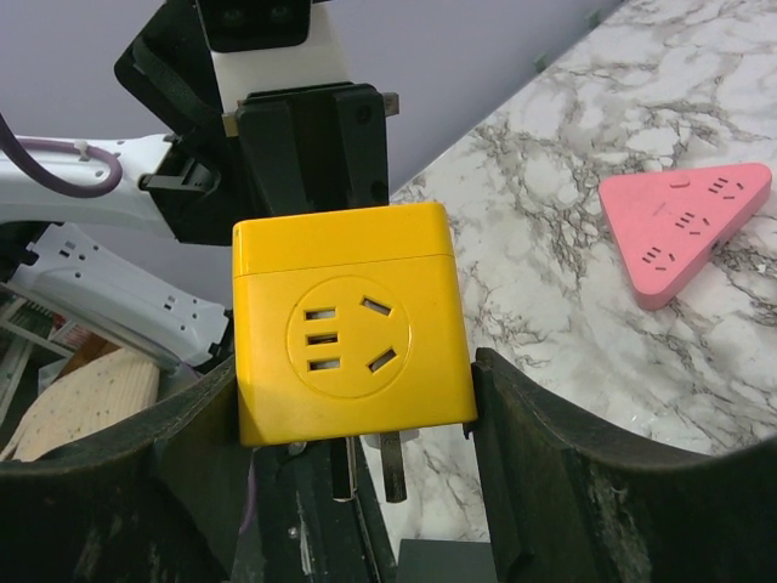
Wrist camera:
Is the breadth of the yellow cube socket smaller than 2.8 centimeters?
No.
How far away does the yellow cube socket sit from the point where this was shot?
About 12 centimeters.
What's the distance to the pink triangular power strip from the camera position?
About 41 centimeters.
